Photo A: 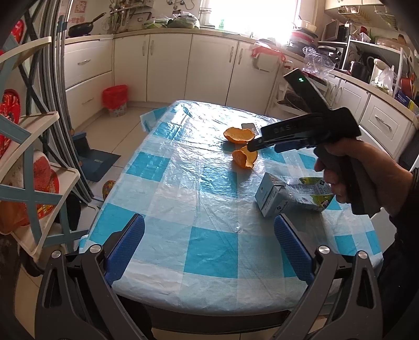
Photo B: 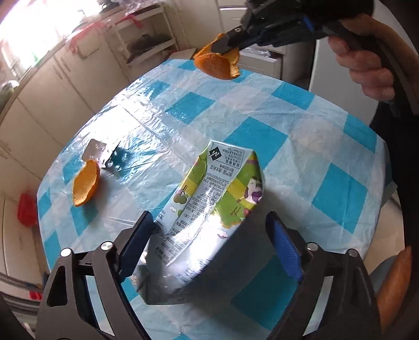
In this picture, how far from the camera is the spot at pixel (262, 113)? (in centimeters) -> 19.6 cm
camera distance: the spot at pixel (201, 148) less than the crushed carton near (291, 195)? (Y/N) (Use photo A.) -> N
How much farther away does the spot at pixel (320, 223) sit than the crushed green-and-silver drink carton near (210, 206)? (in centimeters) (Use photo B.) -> 2.2 cm
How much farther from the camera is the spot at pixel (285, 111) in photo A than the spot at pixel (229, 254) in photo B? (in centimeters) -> 96.6 cm
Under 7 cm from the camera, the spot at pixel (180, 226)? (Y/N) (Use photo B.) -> N
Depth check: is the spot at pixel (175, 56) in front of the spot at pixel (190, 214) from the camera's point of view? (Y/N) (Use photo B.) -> N
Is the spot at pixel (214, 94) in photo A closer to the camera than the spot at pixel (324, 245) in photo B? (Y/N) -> N
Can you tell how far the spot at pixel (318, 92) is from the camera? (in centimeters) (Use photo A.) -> 14.9 cm
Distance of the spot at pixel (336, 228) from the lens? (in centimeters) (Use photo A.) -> 19.5 cm
